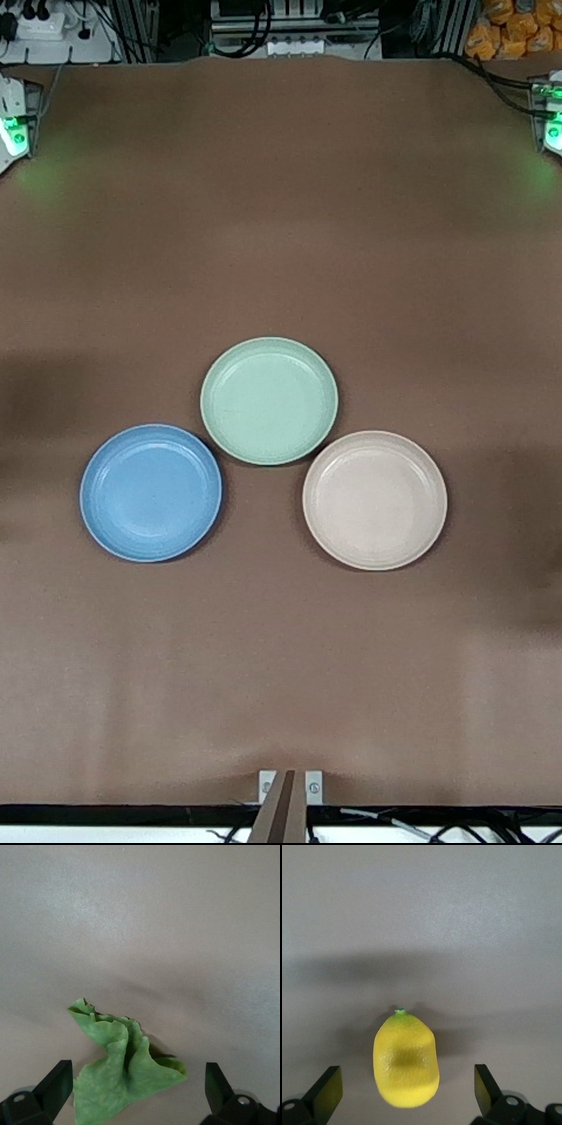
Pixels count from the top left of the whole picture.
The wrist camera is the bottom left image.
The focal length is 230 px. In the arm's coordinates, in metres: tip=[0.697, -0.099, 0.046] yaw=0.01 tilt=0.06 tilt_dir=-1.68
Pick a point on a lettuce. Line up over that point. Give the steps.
Lettuce: at (122, 1069)
Spot straight below the gripper: (141, 1057)
Gap right in the image: about -0.018 m
Gap up in the image: about -0.017 m
Image right, in the arm's axes = (cos(yaw), sin(yaw)) = (cos(0.01), sin(0.01)) = (1.000, 0.010)
Image up, in the arm's axes = (-sin(yaw), cos(yaw)) = (-0.010, 1.000)
Move = gap right * image right + gap up * image up = -0.018 * (1.000, 0.010) + (-0.017) * (-0.010, 1.000) = (-0.018, -0.017) m
Goal = tip + move = (0.697, -0.099) + (-0.018, -0.017) = (0.679, -0.116) m
Distance to move = sqrt((-0.018)^2 + (-0.017)^2) = 0.025 m
Lined up before moving (within 0.02 m)? 0.025 >= 0.02, so no
